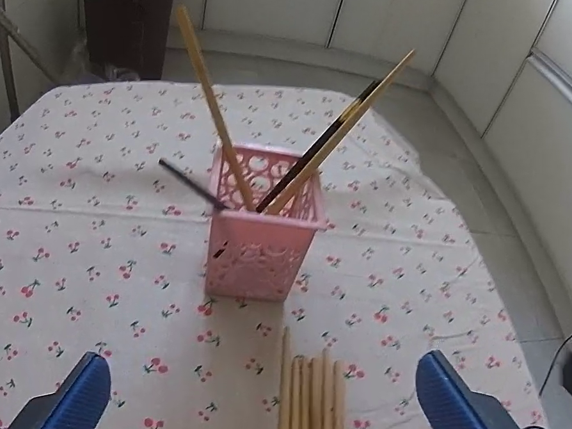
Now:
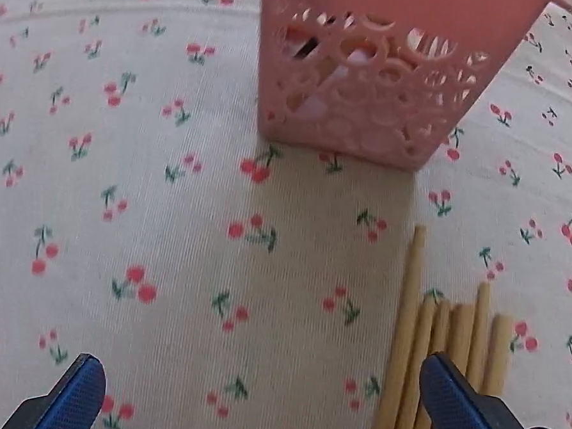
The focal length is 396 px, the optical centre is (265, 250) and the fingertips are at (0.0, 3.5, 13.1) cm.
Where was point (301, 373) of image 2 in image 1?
[240, 397]
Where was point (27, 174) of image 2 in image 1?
[83, 314]
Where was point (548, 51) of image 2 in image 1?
[371, 209]
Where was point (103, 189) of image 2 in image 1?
[131, 322]
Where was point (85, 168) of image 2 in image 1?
[116, 311]
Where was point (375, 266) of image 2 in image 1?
[268, 347]
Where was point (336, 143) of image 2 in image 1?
[242, 293]
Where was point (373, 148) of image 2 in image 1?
[260, 293]
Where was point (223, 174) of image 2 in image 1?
[190, 313]
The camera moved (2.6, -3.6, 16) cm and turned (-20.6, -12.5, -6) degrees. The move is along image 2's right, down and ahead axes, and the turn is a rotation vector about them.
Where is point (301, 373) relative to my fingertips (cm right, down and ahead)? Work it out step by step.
Same point in image 1: (240, 397)
Lens distortion: too large to triangulate
Estimated depth ≈ 12.9 cm
Right of the camera ≈ 1.2 cm
Down from the camera ≈ 4.2 cm
Offset = (right, down, depth) − fingertips = (1.2, 4.2, 12.9) − (0.0, 3.5, 13.1) = (1.2, 0.7, -0.2) cm
Is that point where the fingertips would close? yes
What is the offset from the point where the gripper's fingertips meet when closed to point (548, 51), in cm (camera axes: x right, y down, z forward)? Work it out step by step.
Same point in image 1: (371, 209)
Lens distortion: too large to triangulate
Estimated depth ≈ 18.4 cm
Right of the camera ≈ 18.5 cm
Down from the camera ≈ -13.0 cm
Offset = (right, down, depth) − fingertips = (18.5, -13.0, 18.4) − (0.0, 3.5, 13.1) = (18.5, -16.5, 5.3) cm
Is that point where the fingertips would close? no
